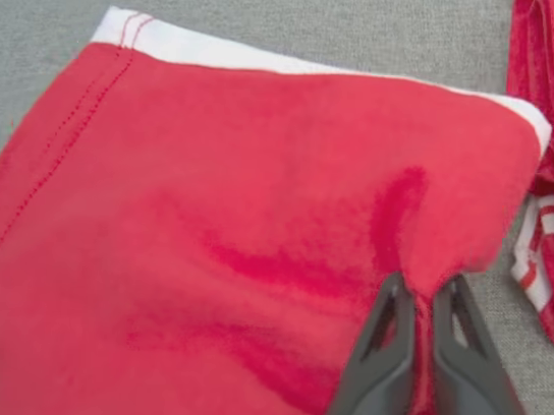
The distance between the camera and the surface at (461,49) comes out to 21.5 cm.
The segment joining the surface at (77,35) and the surface at (528,80) has a length of 21.0 cm.
The surface at (77,35) has a depth from the camera of 27.2 cm.
